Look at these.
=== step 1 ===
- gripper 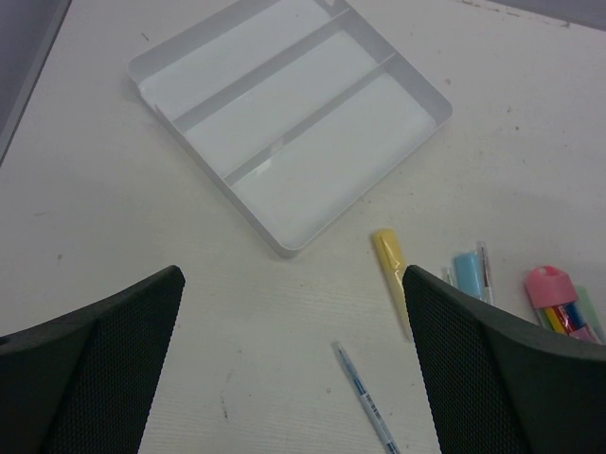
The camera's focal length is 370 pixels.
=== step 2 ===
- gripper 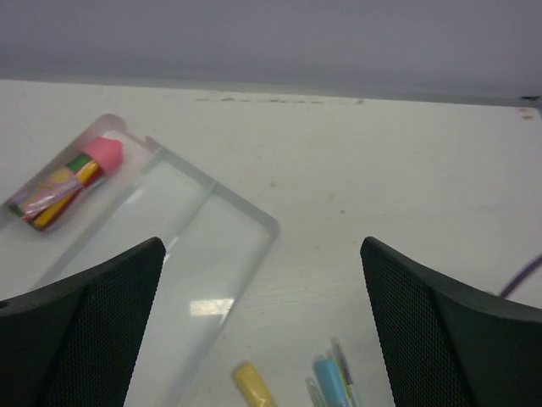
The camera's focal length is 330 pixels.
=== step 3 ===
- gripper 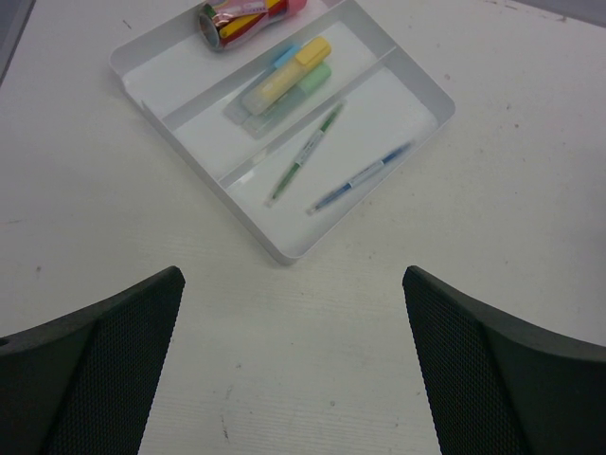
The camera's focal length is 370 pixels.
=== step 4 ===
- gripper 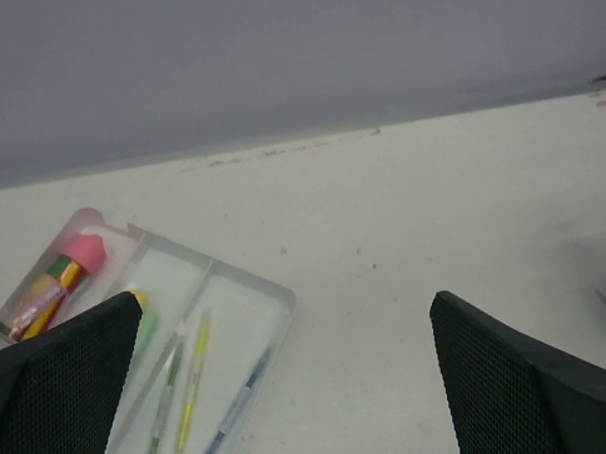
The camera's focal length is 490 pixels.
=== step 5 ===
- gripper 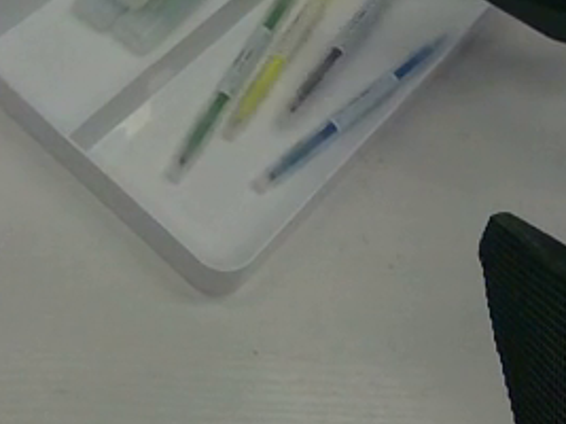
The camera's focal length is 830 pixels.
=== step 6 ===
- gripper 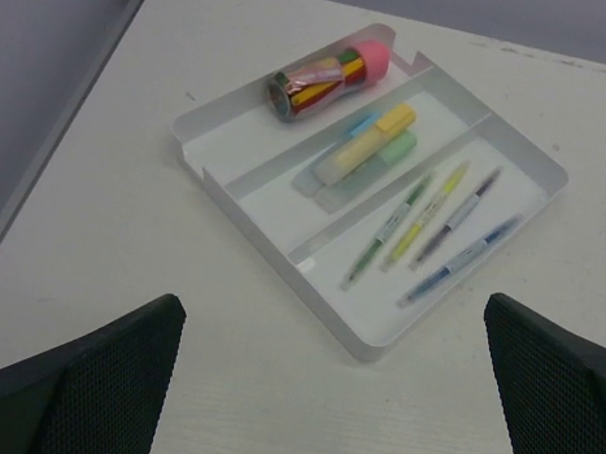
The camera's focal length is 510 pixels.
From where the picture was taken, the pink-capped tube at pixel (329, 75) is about 48.0 centimetres away.
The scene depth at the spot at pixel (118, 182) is 45.0 centimetres.
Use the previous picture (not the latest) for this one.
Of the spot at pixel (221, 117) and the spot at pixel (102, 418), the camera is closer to the spot at pixel (102, 418).
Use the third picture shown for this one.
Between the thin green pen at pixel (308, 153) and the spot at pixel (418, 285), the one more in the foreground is the spot at pixel (418, 285).
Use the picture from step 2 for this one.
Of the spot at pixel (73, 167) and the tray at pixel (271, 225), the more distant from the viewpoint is the tray at pixel (271, 225).
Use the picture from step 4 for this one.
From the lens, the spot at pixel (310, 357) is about 50.7 centimetres away.
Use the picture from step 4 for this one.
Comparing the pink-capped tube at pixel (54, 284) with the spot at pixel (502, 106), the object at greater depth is the spot at pixel (502, 106).
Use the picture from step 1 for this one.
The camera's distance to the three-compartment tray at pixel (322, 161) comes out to 41.3 centimetres.
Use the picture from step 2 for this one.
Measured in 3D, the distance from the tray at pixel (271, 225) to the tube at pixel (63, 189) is 23.9 centimetres.
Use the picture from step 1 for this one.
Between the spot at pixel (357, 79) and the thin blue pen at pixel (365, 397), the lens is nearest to the thin blue pen at pixel (365, 397).
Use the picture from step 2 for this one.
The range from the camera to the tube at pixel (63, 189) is 34.7 centimetres.
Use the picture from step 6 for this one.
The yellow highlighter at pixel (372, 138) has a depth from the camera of 45.3 centimetres.
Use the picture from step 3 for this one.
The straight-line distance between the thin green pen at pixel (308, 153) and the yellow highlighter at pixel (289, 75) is 8.1 centimetres.
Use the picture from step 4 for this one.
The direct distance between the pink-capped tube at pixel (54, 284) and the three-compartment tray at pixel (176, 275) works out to 12.1 centimetres.
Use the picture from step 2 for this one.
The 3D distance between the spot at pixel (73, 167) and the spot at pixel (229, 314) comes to 23.8 centimetres.
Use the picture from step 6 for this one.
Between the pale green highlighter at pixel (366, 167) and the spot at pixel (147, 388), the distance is 35.2 centimetres.
